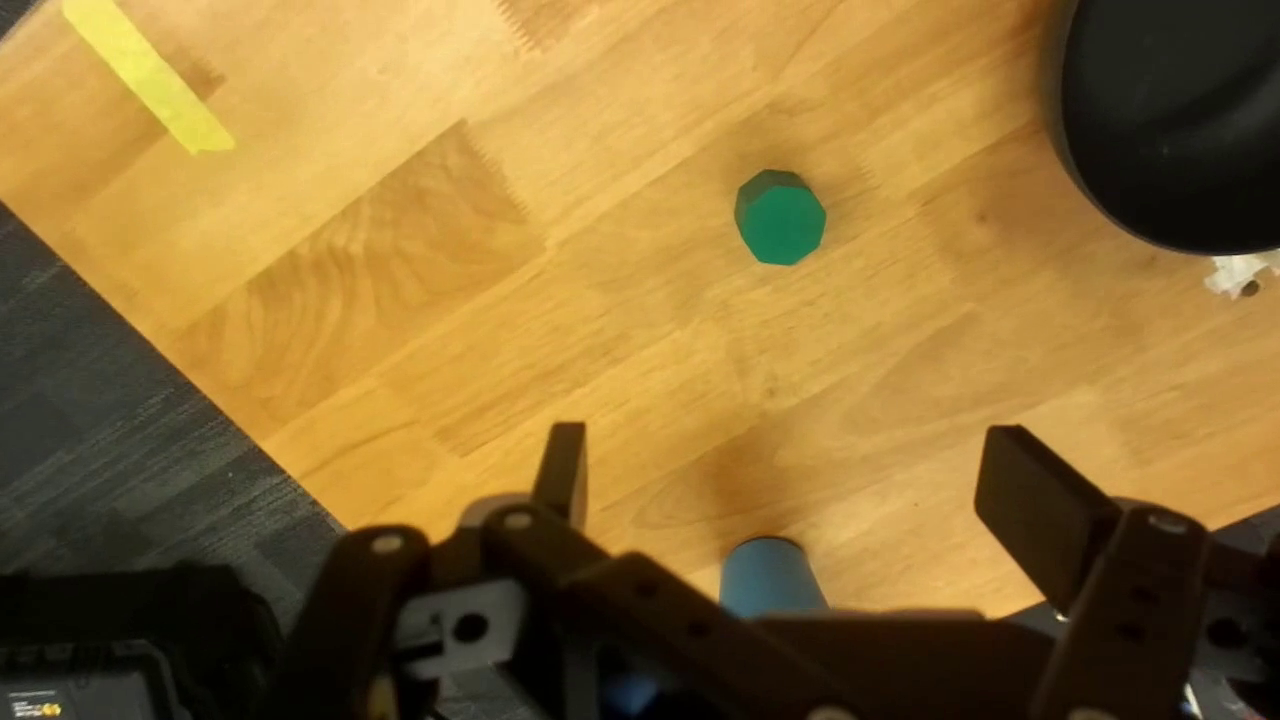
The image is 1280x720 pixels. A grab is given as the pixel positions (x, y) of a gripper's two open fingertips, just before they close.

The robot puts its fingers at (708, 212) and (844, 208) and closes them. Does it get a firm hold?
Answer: Yes

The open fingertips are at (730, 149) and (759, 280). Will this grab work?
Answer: Yes

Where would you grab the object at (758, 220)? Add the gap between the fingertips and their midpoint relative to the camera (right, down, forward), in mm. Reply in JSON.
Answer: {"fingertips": [[721, 238], [832, 180]], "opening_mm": 60, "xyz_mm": [66, -77, 366]}

